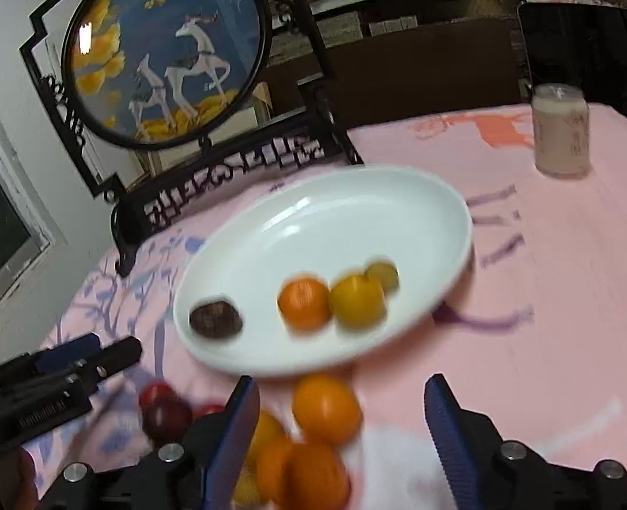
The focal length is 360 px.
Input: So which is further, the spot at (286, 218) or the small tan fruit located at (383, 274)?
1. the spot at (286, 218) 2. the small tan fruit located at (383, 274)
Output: 1
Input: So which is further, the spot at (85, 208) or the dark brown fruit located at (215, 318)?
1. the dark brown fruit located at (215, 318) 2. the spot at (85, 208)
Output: 2
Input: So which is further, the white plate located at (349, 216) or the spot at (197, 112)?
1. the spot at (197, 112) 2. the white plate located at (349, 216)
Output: 1
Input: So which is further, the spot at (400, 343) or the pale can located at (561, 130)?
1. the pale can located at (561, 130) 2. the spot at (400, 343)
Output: 1
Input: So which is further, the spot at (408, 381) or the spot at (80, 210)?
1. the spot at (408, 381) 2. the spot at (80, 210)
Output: 2
